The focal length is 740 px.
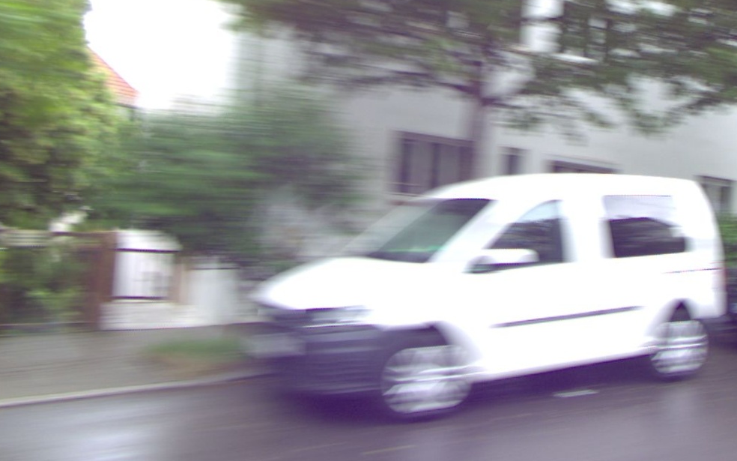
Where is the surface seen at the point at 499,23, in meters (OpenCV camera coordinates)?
(1.58, -2.37, 8.62)

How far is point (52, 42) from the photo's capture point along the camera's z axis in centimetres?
1137

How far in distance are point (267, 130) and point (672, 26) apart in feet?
19.5

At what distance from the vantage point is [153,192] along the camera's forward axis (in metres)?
6.54

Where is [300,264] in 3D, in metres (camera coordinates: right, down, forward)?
(-0.58, 0.28, 6.59)

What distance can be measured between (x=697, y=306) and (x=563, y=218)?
173 cm

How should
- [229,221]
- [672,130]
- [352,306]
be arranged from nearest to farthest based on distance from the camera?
[352,306] → [229,221] → [672,130]

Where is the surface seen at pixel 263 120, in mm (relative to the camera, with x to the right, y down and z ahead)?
(-976, -998, 7001)

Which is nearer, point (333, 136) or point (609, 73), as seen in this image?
point (333, 136)

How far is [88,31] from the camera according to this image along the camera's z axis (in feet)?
38.3

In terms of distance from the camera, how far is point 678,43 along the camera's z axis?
11.6 metres

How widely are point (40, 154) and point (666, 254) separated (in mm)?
25427

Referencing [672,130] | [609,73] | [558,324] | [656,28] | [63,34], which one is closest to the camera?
[558,324]

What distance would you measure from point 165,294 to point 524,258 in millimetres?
9614

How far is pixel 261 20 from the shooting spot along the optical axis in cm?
994

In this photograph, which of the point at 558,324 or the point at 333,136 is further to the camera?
the point at 333,136

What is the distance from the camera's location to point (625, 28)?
361 inches

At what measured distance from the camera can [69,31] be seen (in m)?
11.4

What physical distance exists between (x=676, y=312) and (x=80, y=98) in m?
25.0

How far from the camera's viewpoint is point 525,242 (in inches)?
225

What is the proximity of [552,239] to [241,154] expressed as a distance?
3.04 meters

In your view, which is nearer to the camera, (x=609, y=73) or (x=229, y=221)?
(x=229, y=221)

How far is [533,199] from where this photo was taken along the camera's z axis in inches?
235
